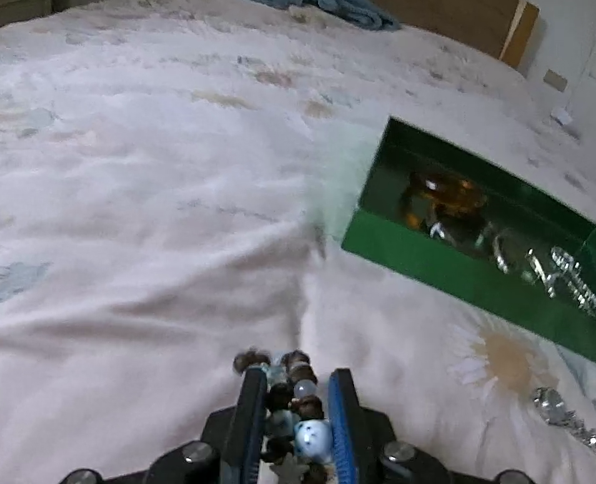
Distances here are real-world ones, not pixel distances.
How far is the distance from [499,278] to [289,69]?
0.496 meters

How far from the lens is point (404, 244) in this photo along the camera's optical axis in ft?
0.762

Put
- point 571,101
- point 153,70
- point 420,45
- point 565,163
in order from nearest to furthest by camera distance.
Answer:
point 153,70
point 565,163
point 420,45
point 571,101

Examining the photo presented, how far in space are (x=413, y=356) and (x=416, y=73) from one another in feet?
3.042

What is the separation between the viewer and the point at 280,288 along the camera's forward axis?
20.7 centimetres

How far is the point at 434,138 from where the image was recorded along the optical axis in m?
0.394

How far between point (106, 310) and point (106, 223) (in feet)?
0.227

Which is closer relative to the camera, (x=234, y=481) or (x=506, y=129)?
(x=234, y=481)

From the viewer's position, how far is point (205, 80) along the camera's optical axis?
0.453m

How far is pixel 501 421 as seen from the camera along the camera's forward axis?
17.1cm

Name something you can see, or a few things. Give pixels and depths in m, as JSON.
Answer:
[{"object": "green tray", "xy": [461, 275], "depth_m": 0.230}]

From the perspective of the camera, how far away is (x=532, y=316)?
0.227m

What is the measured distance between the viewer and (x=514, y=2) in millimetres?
1397

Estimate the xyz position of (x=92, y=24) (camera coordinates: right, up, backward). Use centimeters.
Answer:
(-49.4, 54.5, -73.1)

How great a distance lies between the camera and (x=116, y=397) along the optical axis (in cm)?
13.7

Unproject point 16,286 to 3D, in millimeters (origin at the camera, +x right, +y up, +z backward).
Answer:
(-148, -20, -161)

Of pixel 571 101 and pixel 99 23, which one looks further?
pixel 571 101

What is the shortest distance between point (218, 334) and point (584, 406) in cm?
24.2
